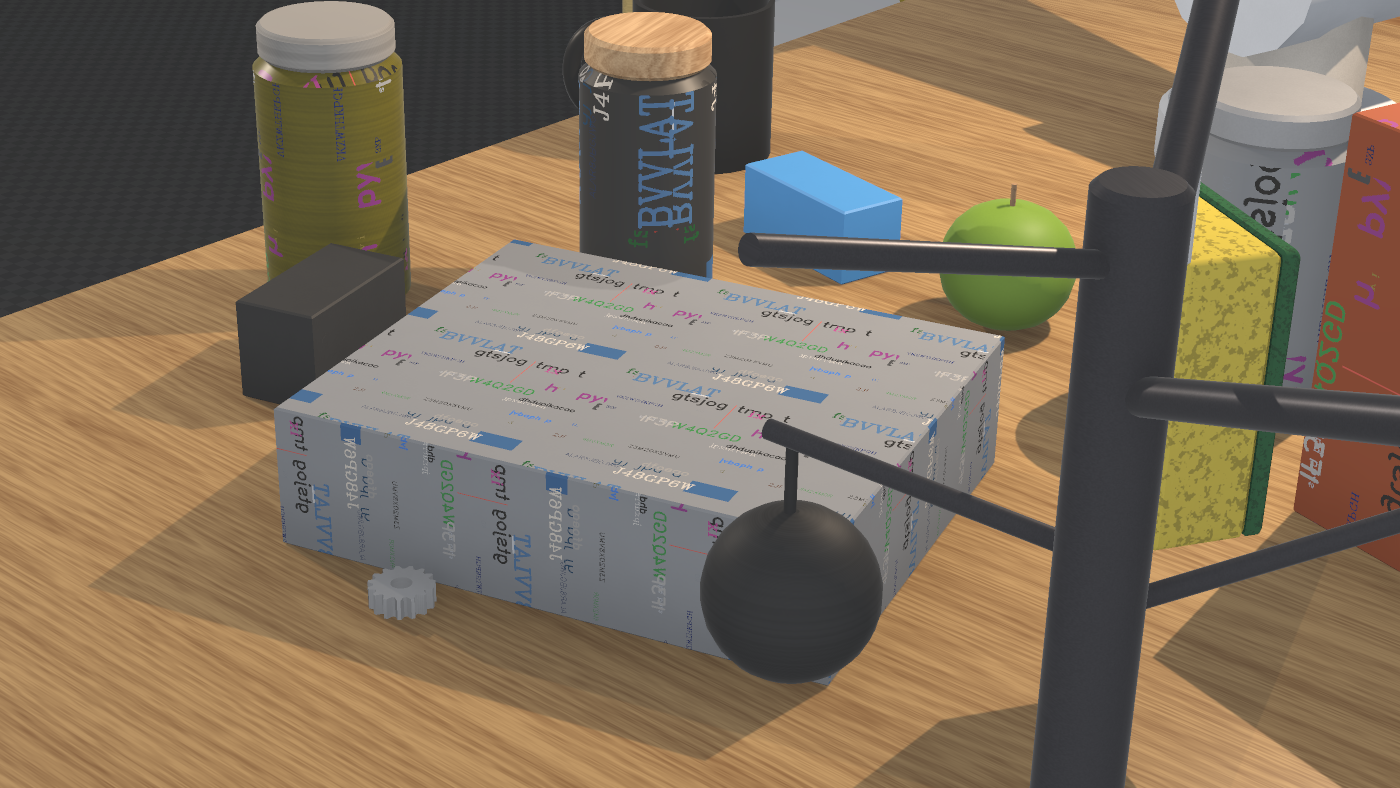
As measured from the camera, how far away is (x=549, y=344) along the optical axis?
0.885 metres

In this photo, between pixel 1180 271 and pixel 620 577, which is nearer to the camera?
pixel 1180 271

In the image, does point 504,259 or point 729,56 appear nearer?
point 504,259

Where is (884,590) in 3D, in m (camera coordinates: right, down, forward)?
(0.065, 0.069, 0.817)

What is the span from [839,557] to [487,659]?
0.213 m

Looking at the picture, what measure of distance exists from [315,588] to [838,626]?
0.280 meters

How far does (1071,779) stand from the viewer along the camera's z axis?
0.582 metres

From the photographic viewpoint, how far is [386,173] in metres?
1.013

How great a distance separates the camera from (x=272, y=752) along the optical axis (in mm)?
739

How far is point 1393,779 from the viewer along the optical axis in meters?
0.737

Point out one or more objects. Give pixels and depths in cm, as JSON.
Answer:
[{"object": "gear", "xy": [401, 592], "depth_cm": 81.3}, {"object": "jar", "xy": [648, 141], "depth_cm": 100.3}]

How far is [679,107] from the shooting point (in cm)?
100.0

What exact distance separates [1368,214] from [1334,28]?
363mm

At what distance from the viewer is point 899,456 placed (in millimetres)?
808

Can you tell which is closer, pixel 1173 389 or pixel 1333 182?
pixel 1173 389

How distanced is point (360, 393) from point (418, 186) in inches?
14.15

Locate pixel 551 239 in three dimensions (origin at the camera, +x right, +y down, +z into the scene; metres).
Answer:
(-0.072, -0.075, 1.127)

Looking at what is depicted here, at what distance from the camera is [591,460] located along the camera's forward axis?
0.801 metres
